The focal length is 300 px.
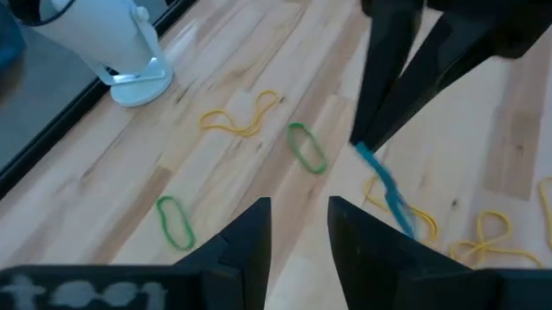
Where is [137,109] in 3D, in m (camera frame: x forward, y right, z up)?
(0.456, -0.211, 0.069)

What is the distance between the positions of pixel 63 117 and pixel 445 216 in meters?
0.530

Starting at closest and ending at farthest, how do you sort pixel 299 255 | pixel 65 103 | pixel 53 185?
pixel 299 255, pixel 53 185, pixel 65 103

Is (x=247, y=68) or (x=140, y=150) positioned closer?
(x=140, y=150)

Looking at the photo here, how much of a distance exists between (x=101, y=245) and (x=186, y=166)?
0.130 meters

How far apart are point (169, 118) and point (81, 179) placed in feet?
0.463

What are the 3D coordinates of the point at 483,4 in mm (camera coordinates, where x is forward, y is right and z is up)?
(96, 67, 48)

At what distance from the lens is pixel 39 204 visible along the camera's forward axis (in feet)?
1.281

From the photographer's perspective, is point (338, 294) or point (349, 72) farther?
point (349, 72)

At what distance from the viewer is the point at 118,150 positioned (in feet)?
1.365

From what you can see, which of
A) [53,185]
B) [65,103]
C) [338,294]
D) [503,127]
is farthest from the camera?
[65,103]

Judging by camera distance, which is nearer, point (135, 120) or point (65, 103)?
point (135, 120)

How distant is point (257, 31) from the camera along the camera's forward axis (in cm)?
50.4

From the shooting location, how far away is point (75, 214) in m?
0.369

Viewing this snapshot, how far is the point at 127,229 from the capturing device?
34.2cm

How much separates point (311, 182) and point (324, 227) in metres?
0.052

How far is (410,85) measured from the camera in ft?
0.356

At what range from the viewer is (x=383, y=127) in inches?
4.44

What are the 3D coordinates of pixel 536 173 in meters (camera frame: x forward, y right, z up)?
(0.282, 0.247, -0.018)

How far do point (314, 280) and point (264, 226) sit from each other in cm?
21.4

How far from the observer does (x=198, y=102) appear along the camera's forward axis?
43.7cm

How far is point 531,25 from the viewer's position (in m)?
0.105

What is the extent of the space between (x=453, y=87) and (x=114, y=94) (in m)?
0.481
